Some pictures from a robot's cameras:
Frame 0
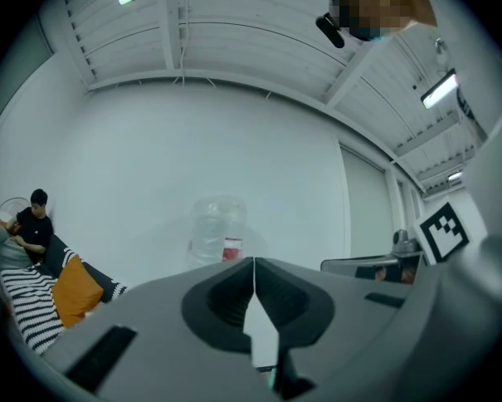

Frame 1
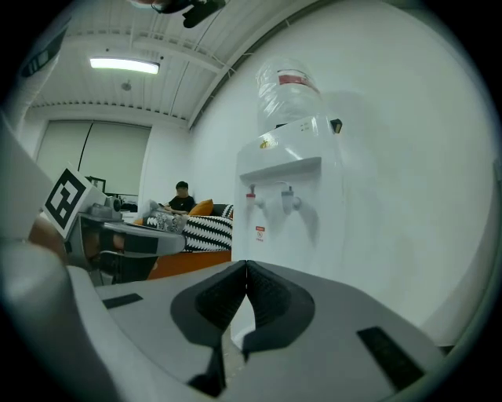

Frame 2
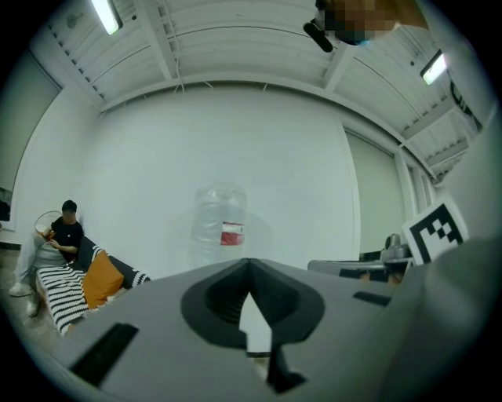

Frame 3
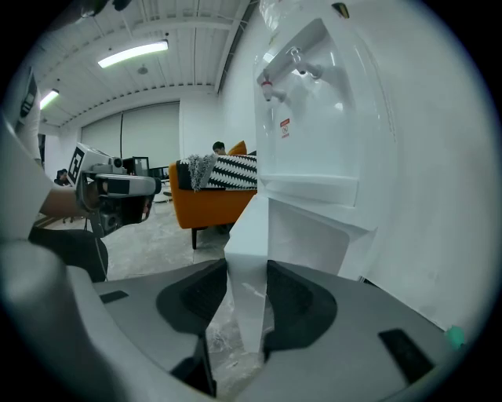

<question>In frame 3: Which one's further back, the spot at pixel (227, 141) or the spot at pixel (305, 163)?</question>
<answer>spot at pixel (227, 141)</answer>
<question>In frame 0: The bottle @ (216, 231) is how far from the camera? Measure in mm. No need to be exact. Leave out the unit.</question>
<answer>494</answer>
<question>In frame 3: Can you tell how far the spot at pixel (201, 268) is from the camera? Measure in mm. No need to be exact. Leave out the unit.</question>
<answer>74</answer>
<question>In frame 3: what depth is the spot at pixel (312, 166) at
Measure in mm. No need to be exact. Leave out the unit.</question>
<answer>199</answer>
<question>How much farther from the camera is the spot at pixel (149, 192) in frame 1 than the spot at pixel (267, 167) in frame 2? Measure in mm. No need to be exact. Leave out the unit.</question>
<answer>1348</answer>
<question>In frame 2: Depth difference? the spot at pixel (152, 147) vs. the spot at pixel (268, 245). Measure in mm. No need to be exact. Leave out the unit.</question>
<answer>149</answer>
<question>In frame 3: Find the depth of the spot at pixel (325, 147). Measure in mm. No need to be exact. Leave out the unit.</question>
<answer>167</answer>
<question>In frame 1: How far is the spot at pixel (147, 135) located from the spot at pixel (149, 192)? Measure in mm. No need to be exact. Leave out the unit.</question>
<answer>1507</answer>
